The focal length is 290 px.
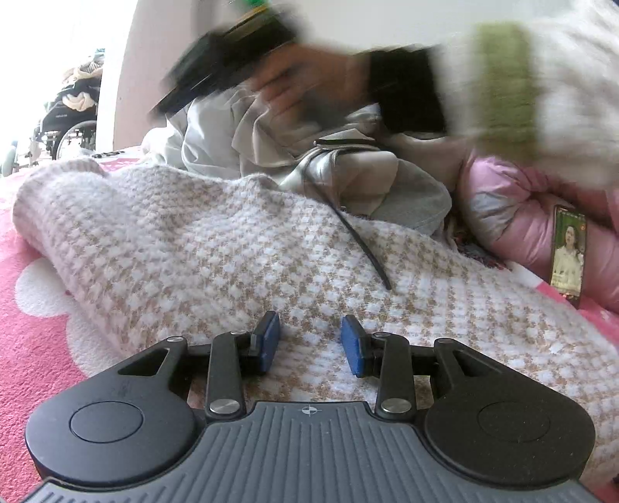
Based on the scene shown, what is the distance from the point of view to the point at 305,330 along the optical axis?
0.459ft

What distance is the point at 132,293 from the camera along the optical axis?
0.120 m

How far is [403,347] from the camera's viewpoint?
3.65 inches

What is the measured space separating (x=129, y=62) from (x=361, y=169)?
59.02 inches

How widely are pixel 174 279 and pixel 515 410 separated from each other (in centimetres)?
14.9

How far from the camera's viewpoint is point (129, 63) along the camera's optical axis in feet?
3.367

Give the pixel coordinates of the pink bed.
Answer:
[35,348]

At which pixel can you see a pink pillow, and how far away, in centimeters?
[515, 217], 37.0 centimeters

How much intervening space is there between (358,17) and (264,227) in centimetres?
152.9

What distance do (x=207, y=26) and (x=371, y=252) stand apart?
1.863 metres

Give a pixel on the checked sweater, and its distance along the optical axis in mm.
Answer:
(217, 248), 169 mm

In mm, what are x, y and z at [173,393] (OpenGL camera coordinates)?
(-35, -35, -60)

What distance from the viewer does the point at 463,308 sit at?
0.162m

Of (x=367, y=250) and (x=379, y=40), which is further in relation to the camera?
(x=379, y=40)

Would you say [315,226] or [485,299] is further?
[315,226]

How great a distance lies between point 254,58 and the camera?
203mm

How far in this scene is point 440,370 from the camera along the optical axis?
79 mm

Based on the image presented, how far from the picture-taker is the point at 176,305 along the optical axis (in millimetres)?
126

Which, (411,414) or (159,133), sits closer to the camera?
(411,414)

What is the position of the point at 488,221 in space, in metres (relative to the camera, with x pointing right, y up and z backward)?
(0.282, 0.052, -0.397)
